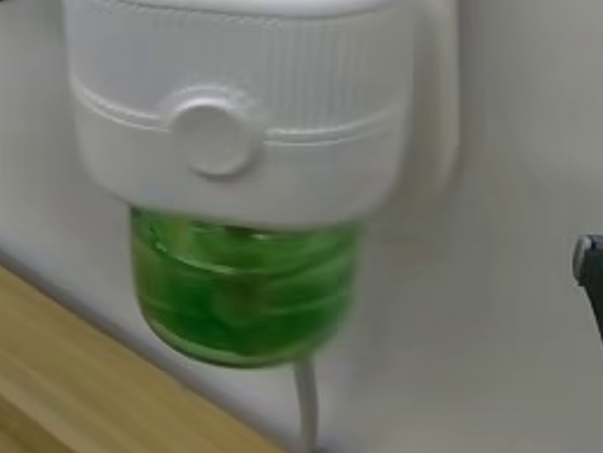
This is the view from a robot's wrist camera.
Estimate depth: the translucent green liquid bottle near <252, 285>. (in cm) 16 cm
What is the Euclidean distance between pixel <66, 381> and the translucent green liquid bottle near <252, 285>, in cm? 27 cm
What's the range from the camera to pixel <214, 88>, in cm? 13 cm
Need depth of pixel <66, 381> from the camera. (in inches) 16 in
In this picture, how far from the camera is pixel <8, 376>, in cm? 41 cm
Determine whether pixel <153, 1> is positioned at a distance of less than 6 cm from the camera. no
